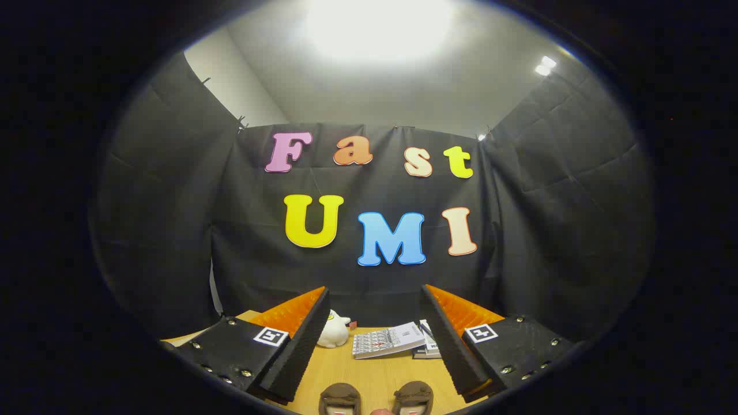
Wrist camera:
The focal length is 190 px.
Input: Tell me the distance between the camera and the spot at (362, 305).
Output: roughly 851 millimeters
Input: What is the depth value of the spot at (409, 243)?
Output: roughly 959 millimeters
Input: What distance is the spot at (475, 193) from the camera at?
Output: roughly 1047 millimeters
